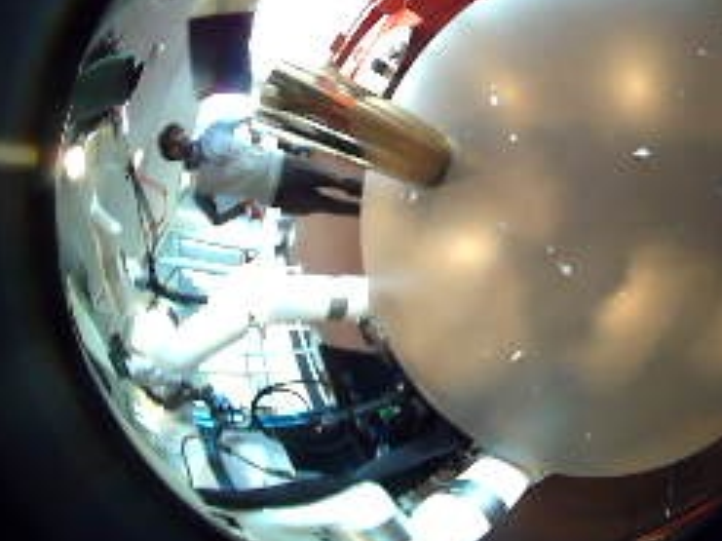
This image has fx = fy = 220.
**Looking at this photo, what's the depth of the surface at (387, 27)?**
From the lens, the surface at (387, 27) is about 51.5 in away.

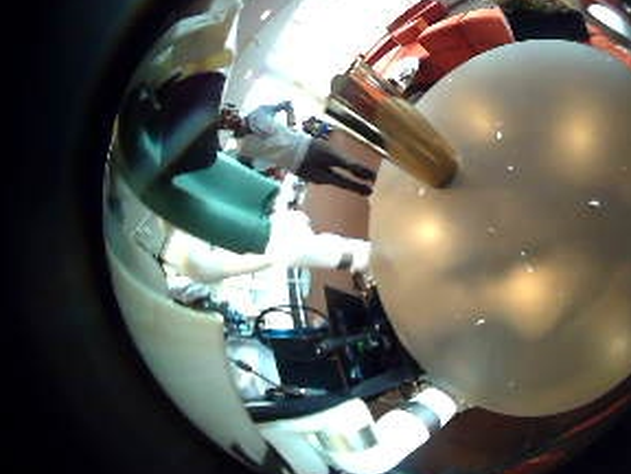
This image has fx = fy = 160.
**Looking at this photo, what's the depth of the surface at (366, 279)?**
From the lens, the surface at (366, 279) is about 22.3 in away.

